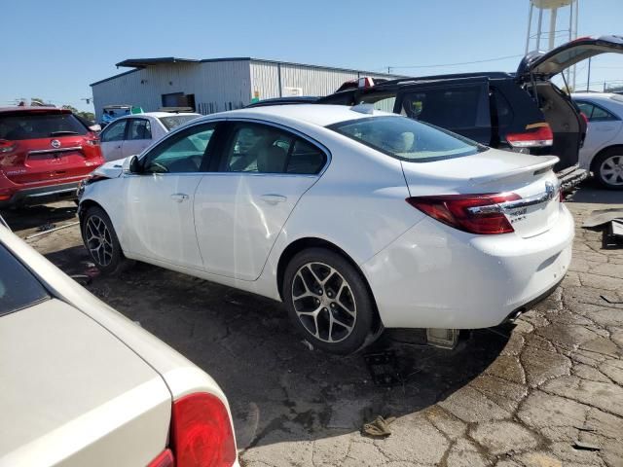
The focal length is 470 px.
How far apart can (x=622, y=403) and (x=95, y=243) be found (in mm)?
4650

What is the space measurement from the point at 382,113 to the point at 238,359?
2.14 metres

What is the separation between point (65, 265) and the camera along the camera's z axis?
17.3ft

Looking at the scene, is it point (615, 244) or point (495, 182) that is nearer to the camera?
point (495, 182)

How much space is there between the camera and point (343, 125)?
3.20m

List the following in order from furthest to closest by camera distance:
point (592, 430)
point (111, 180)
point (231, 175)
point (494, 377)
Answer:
point (111, 180) → point (231, 175) → point (494, 377) → point (592, 430)

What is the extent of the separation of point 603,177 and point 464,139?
232 inches

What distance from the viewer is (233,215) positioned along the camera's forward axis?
11.0 feet

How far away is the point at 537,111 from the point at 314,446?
4.68 metres

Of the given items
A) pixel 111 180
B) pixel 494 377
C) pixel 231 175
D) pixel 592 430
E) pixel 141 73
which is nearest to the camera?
pixel 592 430

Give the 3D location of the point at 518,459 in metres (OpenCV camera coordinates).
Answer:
(0.96, 1.05, 2.17)

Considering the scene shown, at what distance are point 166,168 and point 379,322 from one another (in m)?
2.28

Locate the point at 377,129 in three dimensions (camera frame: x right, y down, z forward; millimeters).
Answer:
(457, -720, 3260)

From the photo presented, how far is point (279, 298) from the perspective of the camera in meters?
3.30

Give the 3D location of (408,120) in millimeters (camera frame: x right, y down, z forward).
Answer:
(768, -899, 3721)

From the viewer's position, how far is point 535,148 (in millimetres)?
5391

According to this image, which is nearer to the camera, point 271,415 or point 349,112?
point 271,415

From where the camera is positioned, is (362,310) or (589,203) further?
(589,203)

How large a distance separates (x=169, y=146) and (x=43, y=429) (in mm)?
3358

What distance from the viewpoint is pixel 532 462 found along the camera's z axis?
7.07 ft

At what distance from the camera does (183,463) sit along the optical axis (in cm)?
113

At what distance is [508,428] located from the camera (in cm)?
237

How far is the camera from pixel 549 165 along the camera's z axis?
2.93 m
